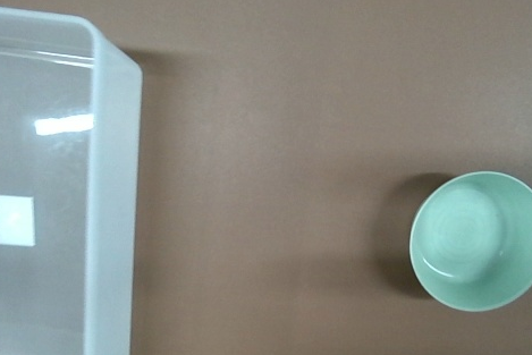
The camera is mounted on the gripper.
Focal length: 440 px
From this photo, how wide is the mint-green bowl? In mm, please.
122 mm
